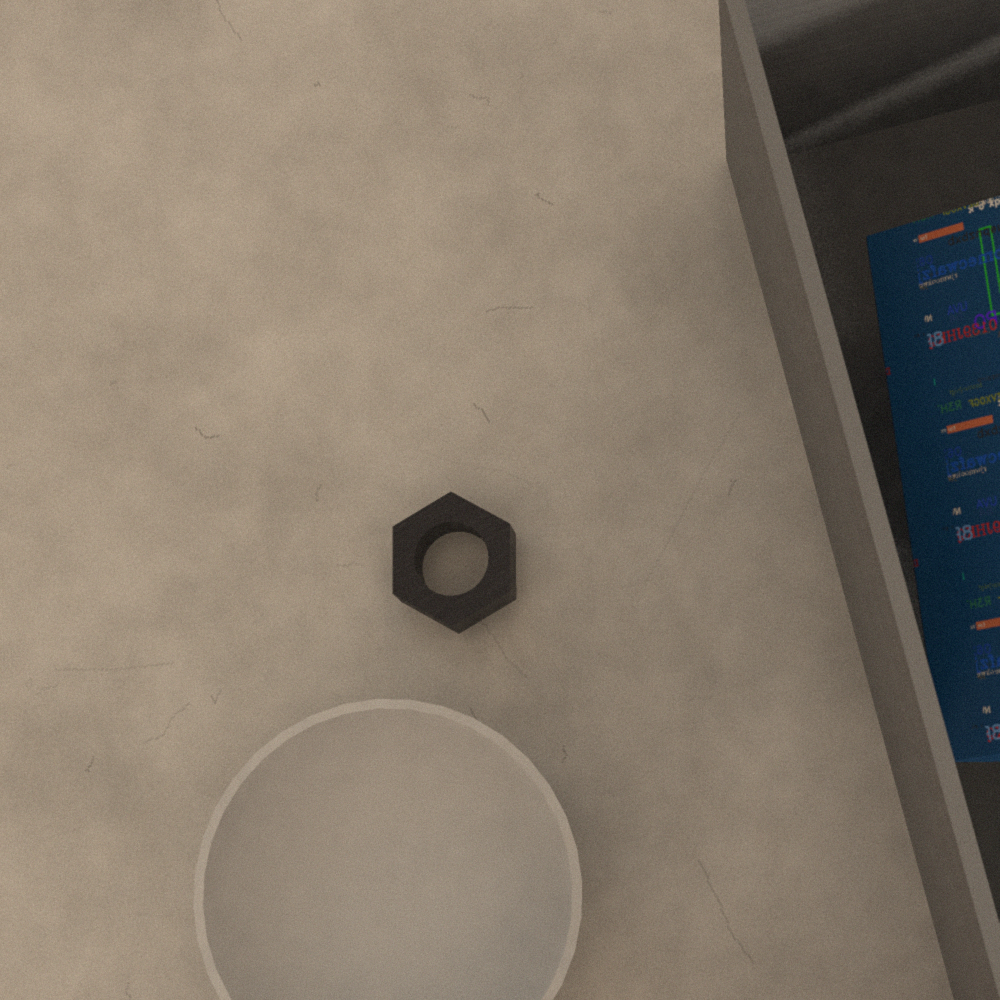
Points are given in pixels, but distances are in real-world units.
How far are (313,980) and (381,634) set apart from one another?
11.5 centimetres

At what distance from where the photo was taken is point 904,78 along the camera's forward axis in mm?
803

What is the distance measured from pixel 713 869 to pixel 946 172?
0.244 metres

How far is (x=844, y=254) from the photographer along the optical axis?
2.766ft

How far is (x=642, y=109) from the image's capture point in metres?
0.862

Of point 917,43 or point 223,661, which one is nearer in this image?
point 917,43

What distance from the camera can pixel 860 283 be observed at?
0.841 metres

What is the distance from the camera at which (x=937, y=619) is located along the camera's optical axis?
73.1 cm

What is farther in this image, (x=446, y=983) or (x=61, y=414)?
(x=61, y=414)

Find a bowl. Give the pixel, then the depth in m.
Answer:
[388, 864], 0.822 m

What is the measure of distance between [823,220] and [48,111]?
272mm

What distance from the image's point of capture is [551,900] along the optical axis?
797 millimetres

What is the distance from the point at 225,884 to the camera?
0.797m

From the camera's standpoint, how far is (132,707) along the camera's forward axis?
84.4 cm

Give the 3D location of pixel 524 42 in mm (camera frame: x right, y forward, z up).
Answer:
(8, 871, 158)

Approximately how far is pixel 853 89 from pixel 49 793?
0.350 meters

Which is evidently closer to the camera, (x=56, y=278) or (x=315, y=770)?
(x=315, y=770)

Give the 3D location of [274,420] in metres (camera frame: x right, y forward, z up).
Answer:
(-0.076, 0.856, 0.027)
